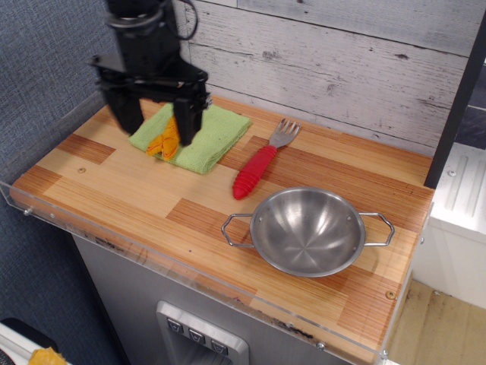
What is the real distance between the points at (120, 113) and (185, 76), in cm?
7.7
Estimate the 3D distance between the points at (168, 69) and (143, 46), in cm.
3.0
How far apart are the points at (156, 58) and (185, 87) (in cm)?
3.2
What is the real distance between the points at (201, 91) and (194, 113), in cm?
2.0
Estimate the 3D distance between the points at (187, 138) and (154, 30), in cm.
9.1
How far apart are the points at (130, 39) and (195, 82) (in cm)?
5.6
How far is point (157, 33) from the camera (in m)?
0.343
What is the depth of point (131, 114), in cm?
40.8
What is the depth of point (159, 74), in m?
0.359
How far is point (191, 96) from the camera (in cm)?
36.0
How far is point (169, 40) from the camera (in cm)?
36.3
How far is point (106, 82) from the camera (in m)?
0.382
